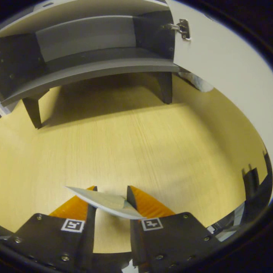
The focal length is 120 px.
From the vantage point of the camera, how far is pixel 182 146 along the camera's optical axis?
22.6cm

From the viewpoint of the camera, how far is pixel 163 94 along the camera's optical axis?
281 mm

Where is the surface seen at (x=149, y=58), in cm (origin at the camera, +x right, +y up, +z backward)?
(3.8, 19.1, -21.6)

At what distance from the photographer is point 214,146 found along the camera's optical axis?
23.2 centimetres

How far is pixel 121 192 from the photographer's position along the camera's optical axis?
0.17m

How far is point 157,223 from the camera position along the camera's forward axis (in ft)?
0.22

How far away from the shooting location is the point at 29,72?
7.61 inches

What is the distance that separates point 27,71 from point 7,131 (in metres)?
0.21

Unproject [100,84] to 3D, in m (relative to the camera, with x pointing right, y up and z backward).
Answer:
(-0.104, 0.188, -0.345)

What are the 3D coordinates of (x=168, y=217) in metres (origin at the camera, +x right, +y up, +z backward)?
(0.029, -0.070, -0.074)

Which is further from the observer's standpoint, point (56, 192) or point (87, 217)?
point (56, 192)

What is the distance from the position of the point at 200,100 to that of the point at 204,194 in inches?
11.17

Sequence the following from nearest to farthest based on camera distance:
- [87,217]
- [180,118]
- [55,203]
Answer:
1. [87,217]
2. [55,203]
3. [180,118]

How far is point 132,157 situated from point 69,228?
0.531ft

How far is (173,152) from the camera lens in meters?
0.22

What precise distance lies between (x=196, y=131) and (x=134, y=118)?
0.14m

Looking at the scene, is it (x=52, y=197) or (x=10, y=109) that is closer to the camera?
(x=52, y=197)

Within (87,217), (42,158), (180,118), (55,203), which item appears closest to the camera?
(87,217)

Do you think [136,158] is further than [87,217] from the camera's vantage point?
Yes

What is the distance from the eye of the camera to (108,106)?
28.0 centimetres

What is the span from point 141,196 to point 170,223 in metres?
0.06

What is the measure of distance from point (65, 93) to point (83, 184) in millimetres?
317

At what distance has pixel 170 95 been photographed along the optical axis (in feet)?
0.91
